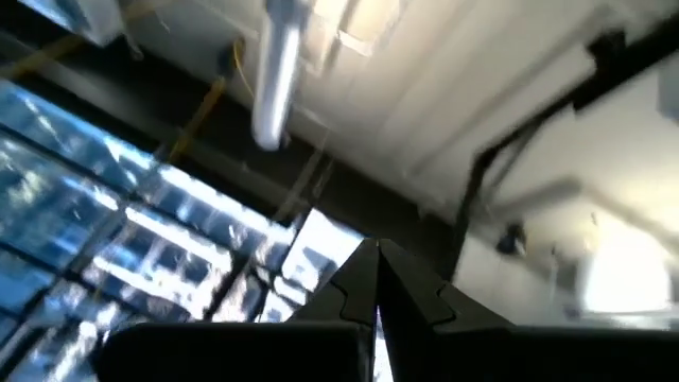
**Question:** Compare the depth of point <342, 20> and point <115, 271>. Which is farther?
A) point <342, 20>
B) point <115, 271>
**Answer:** B)

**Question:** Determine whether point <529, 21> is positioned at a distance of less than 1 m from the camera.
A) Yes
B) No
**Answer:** B)

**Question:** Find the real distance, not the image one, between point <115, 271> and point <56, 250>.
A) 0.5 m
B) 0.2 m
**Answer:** A)

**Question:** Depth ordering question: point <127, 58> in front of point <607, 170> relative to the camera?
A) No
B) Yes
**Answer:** A)

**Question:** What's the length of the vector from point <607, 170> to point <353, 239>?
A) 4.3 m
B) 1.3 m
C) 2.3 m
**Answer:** C)

